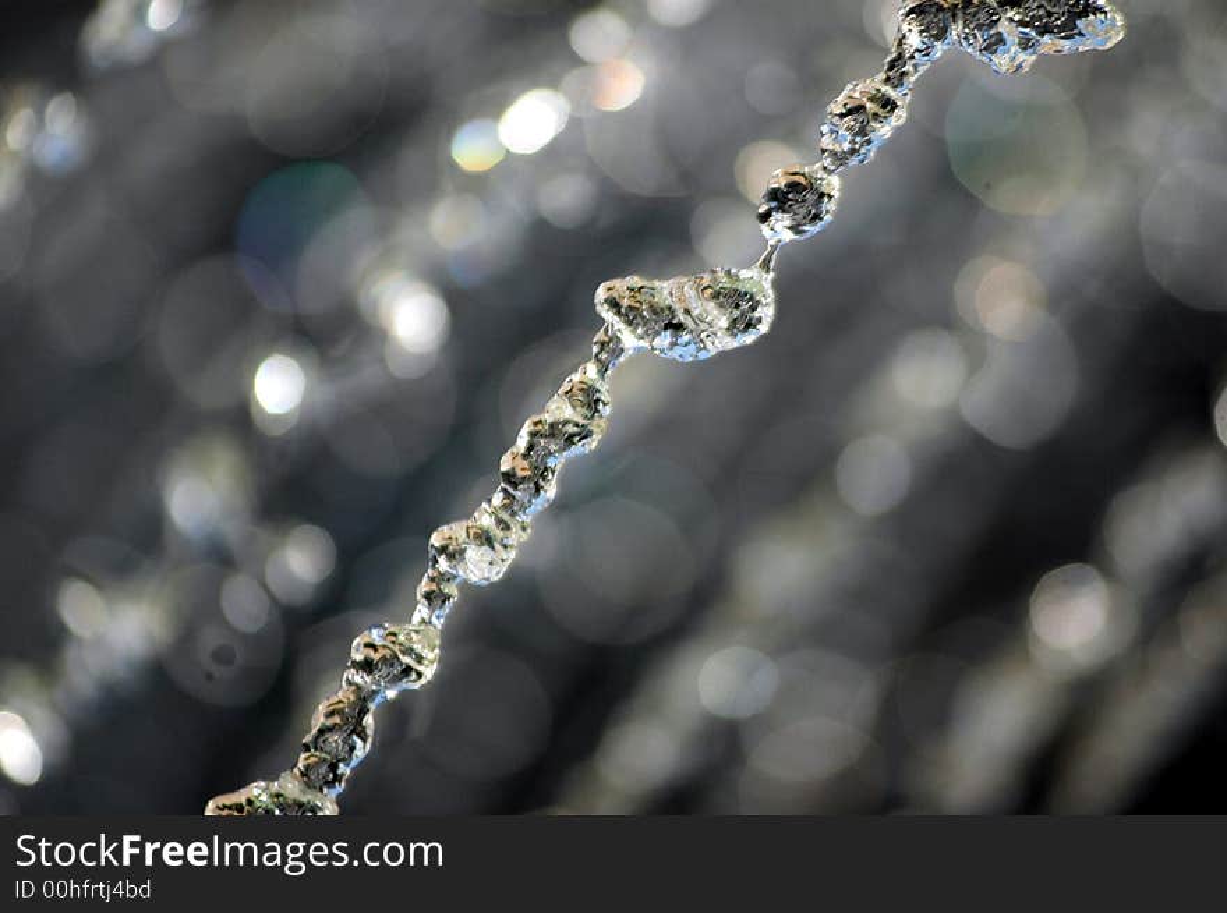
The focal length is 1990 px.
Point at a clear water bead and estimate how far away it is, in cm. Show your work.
Location: (690, 311)
Edge pixels: (601, 315), (774, 308)
Size in pixels = √((774 − 601)² + (315 − 308)²) = 173 px
True size ≈ 1.3 cm
Depth = focal length × true size ÷ size in pixels = 1990 × 1.3 ÷ 173 = 15.0 cm
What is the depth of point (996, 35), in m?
0.145
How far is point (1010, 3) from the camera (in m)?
0.145
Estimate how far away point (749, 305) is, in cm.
14.9
